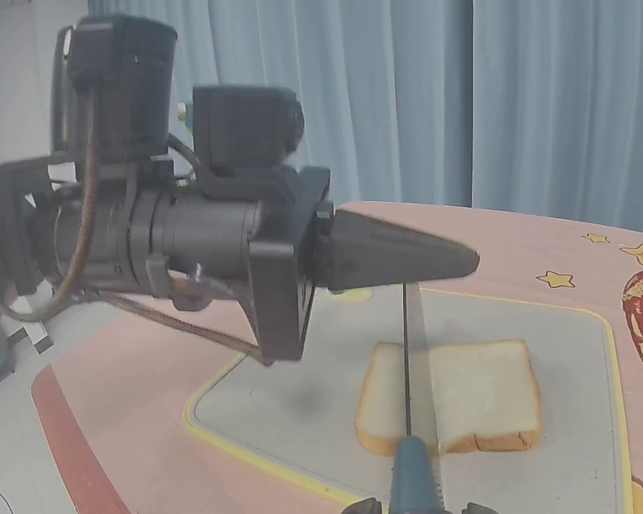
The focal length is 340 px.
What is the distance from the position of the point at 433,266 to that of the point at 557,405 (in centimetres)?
10.3

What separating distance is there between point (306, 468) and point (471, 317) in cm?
16.1

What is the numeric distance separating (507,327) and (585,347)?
0.058m

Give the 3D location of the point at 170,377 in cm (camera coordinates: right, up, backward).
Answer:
(-11.7, -8.4, -24.4)

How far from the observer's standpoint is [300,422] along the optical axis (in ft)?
0.567

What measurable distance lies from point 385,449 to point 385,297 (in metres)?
0.154

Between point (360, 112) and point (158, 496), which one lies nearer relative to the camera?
point (158, 496)

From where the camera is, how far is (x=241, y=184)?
0.132m

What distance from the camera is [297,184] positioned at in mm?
146

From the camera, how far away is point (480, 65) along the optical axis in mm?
782

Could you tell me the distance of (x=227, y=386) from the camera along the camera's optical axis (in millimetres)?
217

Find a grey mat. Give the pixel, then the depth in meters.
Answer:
(283, 411), 0.183 meters

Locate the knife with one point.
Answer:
(408, 466)

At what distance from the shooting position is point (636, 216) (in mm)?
621

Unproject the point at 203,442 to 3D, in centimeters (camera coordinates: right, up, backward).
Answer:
(-7.3, -10.0, -17.7)

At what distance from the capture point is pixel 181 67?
5.550 ft

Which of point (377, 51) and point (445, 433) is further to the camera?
point (377, 51)

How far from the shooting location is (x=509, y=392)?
0.142m

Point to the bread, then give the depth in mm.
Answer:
(479,399), 146 mm

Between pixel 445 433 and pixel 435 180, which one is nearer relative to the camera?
pixel 445 433
